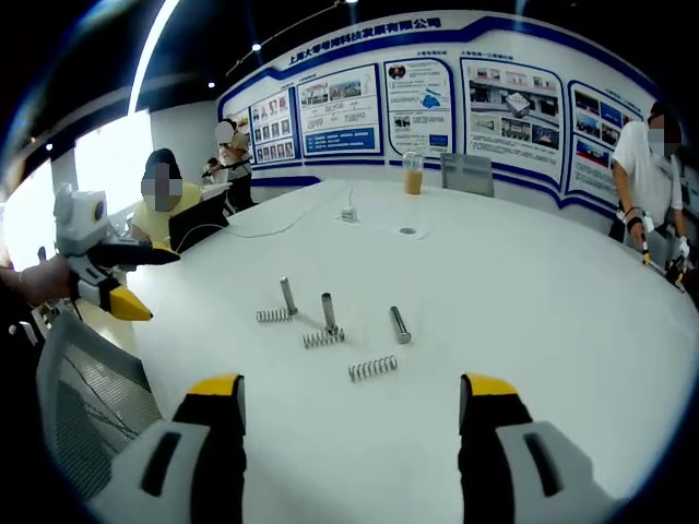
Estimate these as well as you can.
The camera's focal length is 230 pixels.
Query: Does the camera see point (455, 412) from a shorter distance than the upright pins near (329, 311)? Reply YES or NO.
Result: YES
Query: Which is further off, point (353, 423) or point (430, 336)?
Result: Point (430, 336)
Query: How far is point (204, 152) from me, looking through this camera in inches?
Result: 136.3 in
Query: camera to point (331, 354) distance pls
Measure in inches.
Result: 10.2 in
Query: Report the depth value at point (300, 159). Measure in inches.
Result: 112.4 in
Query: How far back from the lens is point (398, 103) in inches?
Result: 70.2 in
